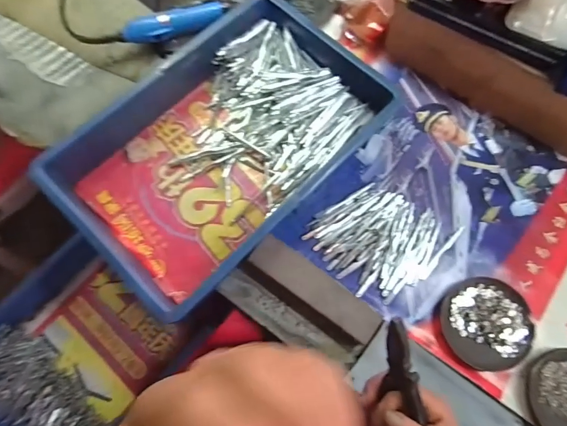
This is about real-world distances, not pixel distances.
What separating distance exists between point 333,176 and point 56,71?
1.622ft

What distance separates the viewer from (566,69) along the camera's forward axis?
18.57 inches

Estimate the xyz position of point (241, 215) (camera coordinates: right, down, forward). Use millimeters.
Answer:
(-59, 5, 532)

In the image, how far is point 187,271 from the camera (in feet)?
1.66

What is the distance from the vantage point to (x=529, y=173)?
55.7cm

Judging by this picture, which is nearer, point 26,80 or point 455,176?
point 455,176

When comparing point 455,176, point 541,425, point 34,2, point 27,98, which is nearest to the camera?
point 541,425

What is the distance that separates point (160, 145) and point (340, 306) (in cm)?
36.1

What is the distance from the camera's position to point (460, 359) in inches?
18.02

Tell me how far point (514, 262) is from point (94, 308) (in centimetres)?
69.2

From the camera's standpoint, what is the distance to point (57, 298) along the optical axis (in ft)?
2.22

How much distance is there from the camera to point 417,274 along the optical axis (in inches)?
19.68

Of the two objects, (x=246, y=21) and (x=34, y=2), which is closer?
(x=246, y=21)

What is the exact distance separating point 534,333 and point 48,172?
0.66 meters

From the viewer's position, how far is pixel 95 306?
2.201 feet

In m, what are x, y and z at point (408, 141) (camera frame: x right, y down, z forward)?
(0.194, -0.110, 0.576)

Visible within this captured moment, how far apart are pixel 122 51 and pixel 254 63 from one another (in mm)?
228

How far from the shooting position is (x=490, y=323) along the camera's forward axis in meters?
0.46

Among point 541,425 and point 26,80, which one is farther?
point 26,80

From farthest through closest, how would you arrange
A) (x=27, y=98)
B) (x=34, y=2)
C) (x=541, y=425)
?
(x=34, y=2) > (x=27, y=98) > (x=541, y=425)

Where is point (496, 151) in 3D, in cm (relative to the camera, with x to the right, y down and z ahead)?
(32.8, -9.5, 56.7)

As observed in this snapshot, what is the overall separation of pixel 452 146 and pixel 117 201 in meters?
0.51

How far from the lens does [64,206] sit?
1.535ft
